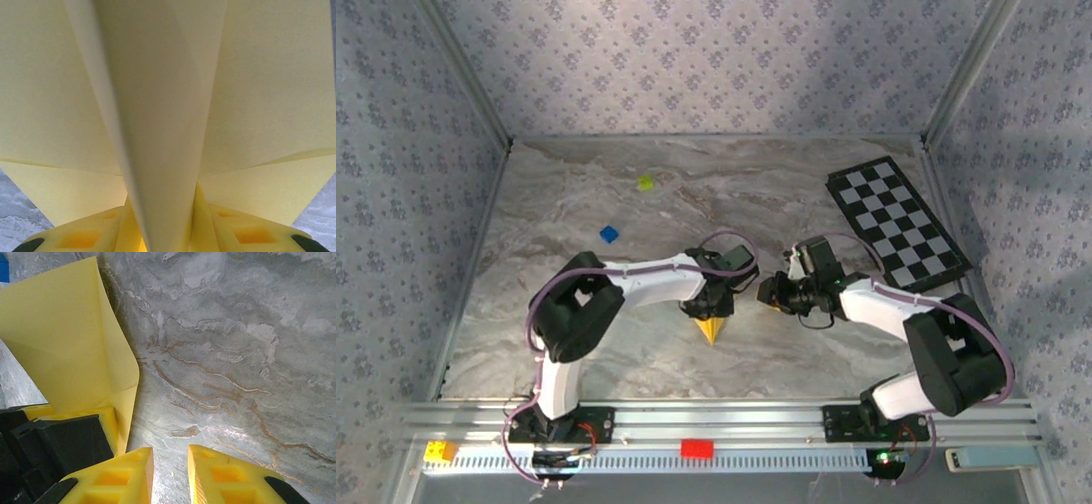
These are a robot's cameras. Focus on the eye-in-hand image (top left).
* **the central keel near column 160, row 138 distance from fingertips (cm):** 3.6
